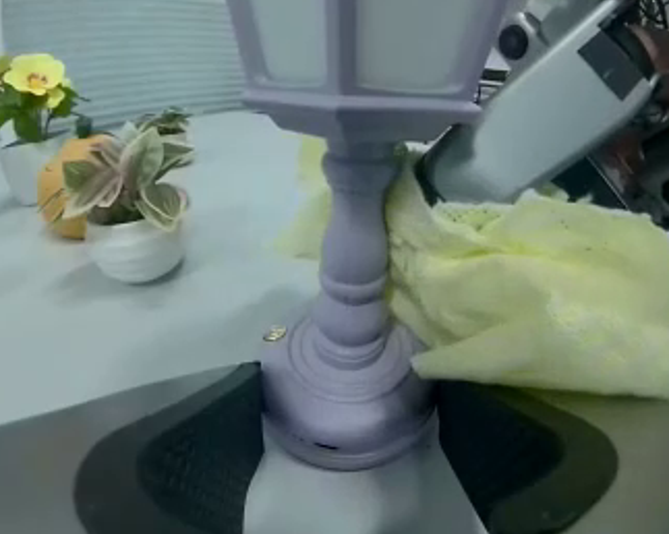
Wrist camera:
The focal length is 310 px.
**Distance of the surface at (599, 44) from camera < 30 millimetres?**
No.

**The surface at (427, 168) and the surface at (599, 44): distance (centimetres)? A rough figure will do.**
Approximately 6 centimetres.

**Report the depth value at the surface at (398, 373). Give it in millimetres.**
Its depth is about 113 millimetres.

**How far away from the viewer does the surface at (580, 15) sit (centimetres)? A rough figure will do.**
It's 8 centimetres away.

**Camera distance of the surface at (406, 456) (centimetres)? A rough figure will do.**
Estimated at 10 centimetres.

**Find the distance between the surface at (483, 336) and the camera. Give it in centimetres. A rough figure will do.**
Maybe 8 centimetres.

